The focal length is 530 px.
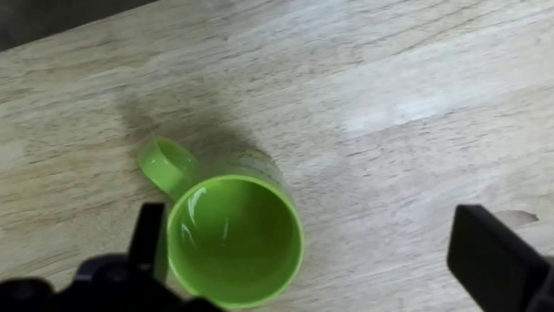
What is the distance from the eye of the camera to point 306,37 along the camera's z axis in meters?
0.390

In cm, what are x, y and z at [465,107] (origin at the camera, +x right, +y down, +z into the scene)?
(13.7, -3.6, 41.0)

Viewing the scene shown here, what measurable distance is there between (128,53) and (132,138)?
2.51 inches

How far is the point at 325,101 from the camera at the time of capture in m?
0.401

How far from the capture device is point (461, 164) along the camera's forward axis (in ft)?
1.374

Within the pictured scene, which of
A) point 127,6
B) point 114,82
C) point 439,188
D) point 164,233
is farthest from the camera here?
point 127,6

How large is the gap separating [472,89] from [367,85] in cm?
7.6

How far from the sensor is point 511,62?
15.94 inches

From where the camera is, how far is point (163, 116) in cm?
39.4

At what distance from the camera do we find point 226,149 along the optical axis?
15.88 inches

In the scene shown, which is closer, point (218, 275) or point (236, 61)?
point (218, 275)

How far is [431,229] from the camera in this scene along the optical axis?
0.429m

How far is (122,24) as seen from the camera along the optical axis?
1.240 feet

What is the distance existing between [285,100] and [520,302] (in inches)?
11.04

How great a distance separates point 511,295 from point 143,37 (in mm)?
313

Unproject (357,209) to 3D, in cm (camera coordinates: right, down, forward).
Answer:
(6.1, 4.2, 42.1)

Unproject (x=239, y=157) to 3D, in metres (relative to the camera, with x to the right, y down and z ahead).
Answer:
(-0.026, 0.001, 0.359)

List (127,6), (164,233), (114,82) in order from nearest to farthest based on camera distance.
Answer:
(164,233) < (114,82) < (127,6)

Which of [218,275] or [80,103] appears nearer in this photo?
[218,275]

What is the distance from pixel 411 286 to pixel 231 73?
221mm

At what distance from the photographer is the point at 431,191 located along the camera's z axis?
422 mm

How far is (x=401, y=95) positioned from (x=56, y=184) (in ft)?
0.893

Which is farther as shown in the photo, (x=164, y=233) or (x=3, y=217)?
(x=3, y=217)
